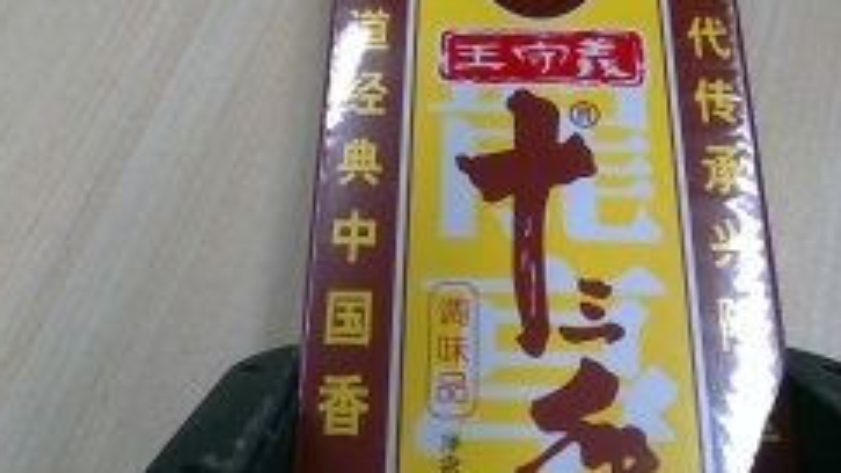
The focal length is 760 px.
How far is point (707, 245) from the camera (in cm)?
8.6
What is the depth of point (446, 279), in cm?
8.4
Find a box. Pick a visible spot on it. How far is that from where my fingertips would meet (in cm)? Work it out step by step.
Where the fingertips would meet: pixel (533, 402), depth ≈ 11.4 cm
Box: pixel (543, 439), depth ≈ 7.9 cm
Ahead = object depth − fingertip depth = 7.9 − 11.4 = -3.5 cm
Right of the fingertips ≈ -0.2 cm
Down from the fingertips ≈ 0.2 cm
Straight-line distance = √(ahead² + right² + down²) = √((-3.5)² + (-0.2)² + 0.2²) = 3.5 cm
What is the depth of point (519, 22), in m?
0.095
